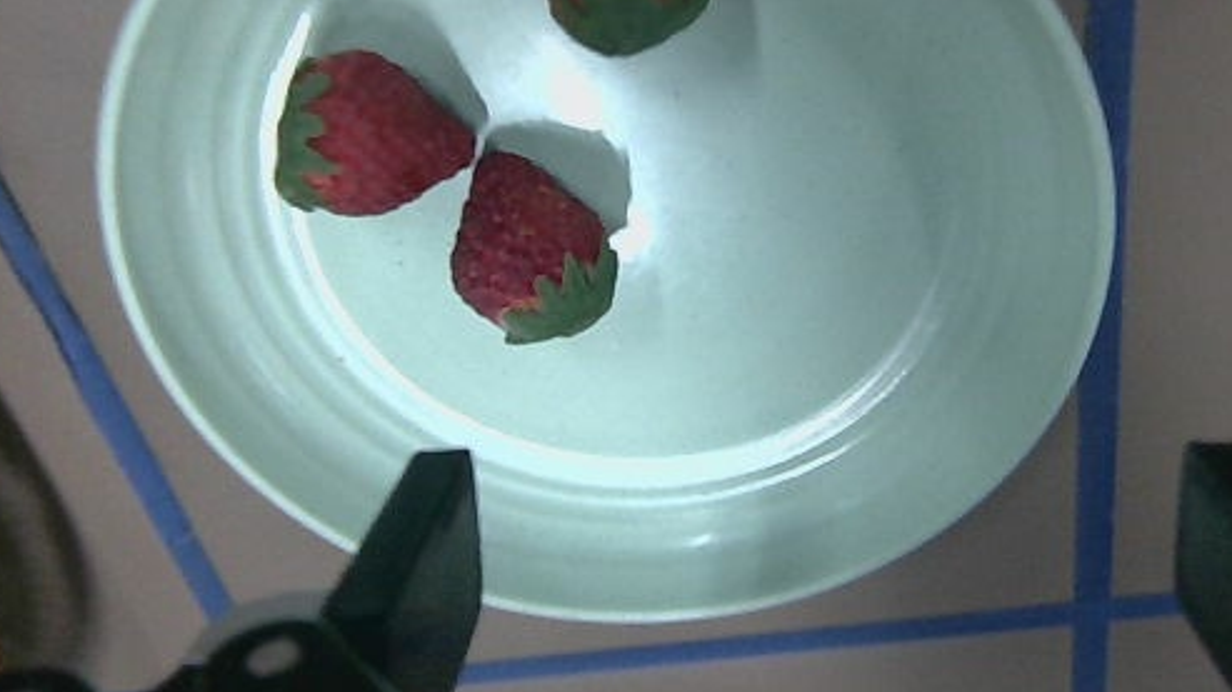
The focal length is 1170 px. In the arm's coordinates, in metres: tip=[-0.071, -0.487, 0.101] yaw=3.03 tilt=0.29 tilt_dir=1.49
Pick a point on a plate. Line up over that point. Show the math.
Plate: pixel (853, 176)
Spot straight below the gripper: (802, 173)
Offset right in the image ~ 0.010 m
Offset up in the image ~ -0.001 m
Image right, in the arm's axes = (cos(yaw), sin(yaw)) = (cos(3.03), sin(3.03)) = (-0.994, 0.111)
Image up, in the arm's axes = (-sin(yaw), cos(yaw)) = (-0.111, -0.994)
Move = offset right * image right + offset up * image up = 0.010 * (-0.994, 0.111) + (-0.001) * (-0.111, -0.994) = (-0.010, 0.002) m
Goal = tip + move = (-0.071, -0.487) + (-0.010, 0.002) = (-0.081, -0.485) m
Length of the move = sqrt((-0.010)**2 + 0.002**2) = 0.010 m
Lined up before moving (within 0.02 m)? 0.010 < 0.02, so yes
